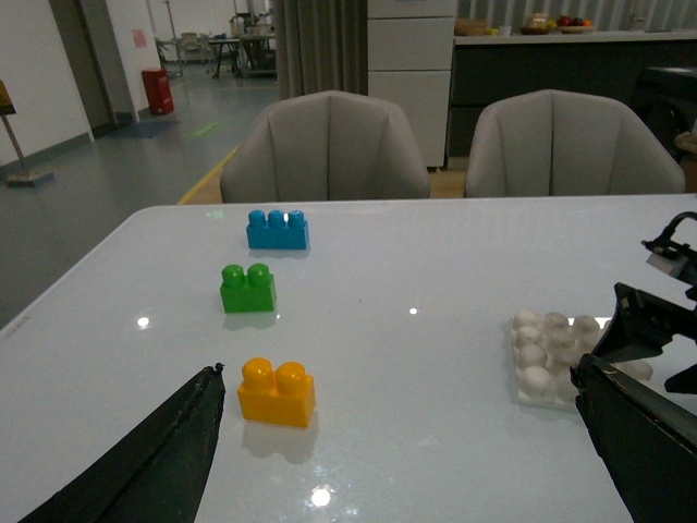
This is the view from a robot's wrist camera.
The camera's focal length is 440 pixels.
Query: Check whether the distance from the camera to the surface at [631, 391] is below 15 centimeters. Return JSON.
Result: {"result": true}
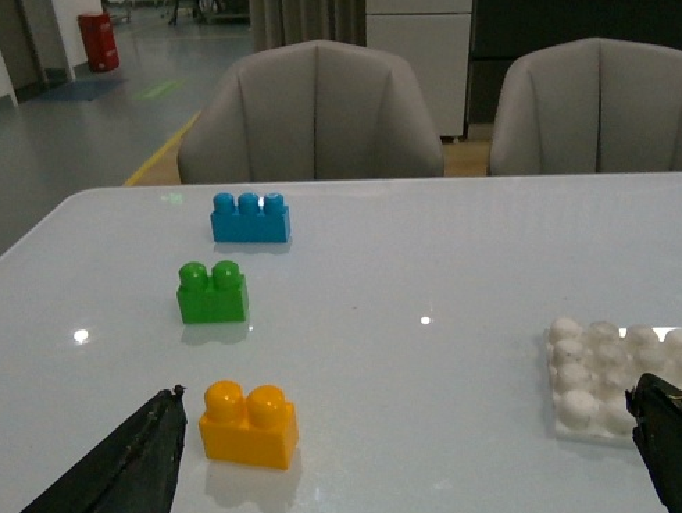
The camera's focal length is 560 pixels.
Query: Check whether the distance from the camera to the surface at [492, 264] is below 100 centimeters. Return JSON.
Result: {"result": true}
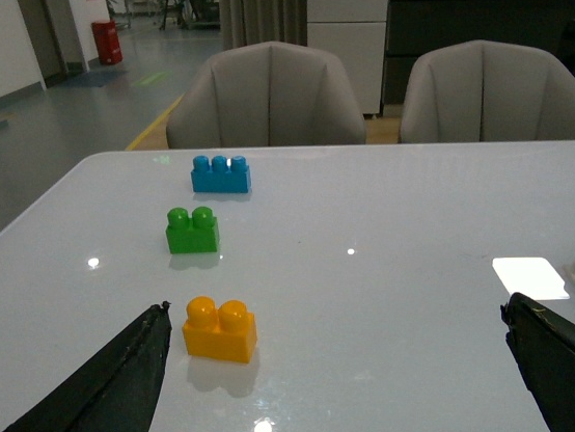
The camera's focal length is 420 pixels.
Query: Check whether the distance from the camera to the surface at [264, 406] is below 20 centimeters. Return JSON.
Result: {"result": false}
